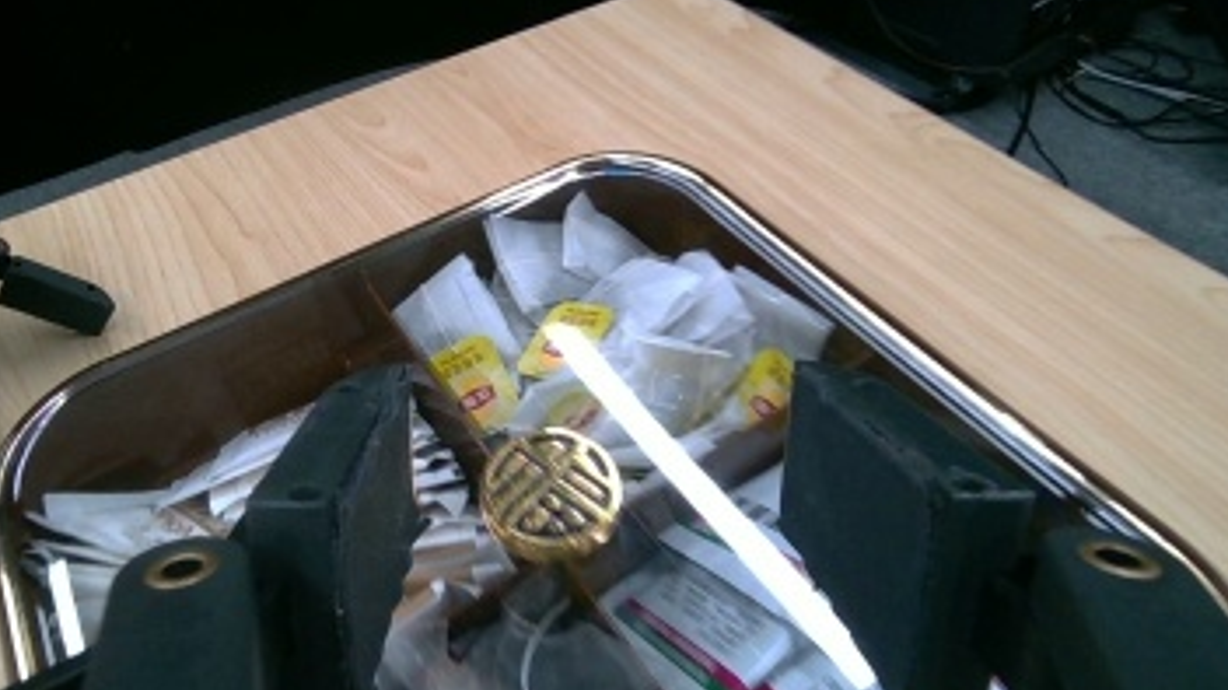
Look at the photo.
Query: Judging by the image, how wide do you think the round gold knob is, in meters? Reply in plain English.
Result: The width across the round gold knob works out to 0.033 metres.
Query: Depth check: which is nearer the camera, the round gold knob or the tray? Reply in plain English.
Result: Looking at the round gold knob and the tray, the camera sits closer to the round gold knob.
